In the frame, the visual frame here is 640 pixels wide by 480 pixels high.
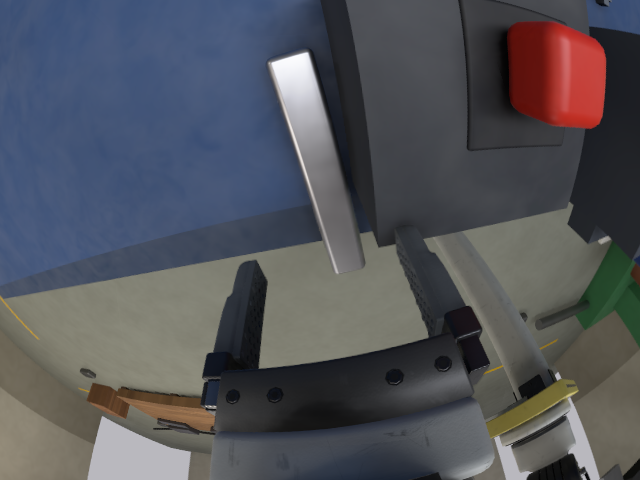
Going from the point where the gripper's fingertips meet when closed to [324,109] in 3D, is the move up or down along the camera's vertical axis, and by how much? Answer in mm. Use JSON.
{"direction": "up", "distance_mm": 87}

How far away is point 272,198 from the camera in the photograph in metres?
0.198

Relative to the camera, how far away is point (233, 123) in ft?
0.528

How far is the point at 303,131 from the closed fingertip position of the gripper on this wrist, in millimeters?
80

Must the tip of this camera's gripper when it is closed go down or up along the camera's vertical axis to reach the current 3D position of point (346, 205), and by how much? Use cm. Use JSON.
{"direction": "up", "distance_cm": 3.3}

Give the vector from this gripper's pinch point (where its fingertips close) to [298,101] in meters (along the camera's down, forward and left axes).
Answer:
(-0.091, 0.012, 0.017)

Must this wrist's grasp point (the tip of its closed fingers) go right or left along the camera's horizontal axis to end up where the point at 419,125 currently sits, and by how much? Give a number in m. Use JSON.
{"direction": "right", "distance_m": 0.036}

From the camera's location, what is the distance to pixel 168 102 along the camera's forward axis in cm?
14.5

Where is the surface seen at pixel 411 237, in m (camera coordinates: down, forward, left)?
(-0.001, 0.112, -0.041)

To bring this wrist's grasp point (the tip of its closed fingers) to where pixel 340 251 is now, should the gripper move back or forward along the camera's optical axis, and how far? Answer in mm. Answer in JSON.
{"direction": "forward", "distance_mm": 82}

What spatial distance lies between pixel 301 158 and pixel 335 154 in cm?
2.2

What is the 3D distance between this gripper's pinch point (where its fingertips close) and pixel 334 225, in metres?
0.070

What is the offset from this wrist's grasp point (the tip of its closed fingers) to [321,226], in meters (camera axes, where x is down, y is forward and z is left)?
(-0.018, 0.067, 0.003)

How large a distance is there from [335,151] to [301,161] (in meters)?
0.023

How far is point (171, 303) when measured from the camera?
1529 millimetres

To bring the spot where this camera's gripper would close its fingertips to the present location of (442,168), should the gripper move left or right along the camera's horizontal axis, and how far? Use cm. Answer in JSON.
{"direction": "right", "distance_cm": 5.1}

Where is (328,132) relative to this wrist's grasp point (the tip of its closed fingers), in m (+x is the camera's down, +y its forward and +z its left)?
(-0.075, 0.025, -0.002)

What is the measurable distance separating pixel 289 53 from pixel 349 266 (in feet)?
0.555

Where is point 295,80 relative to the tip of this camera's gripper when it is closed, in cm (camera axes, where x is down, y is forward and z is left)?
(-10.2, 0.4, 1.8)

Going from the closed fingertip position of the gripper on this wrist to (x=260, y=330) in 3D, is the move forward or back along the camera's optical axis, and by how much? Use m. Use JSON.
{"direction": "back", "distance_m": 0.020}
